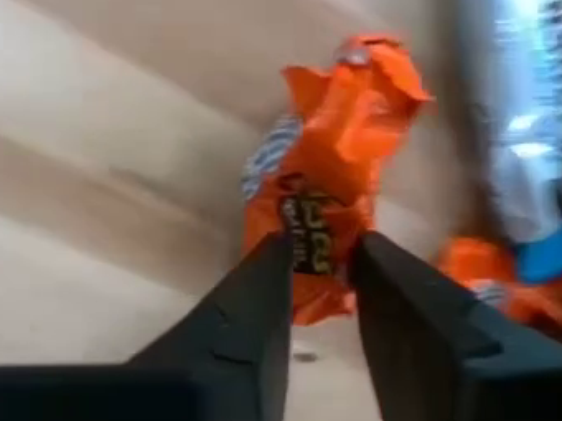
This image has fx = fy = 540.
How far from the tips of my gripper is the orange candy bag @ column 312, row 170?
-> 0.8 inches
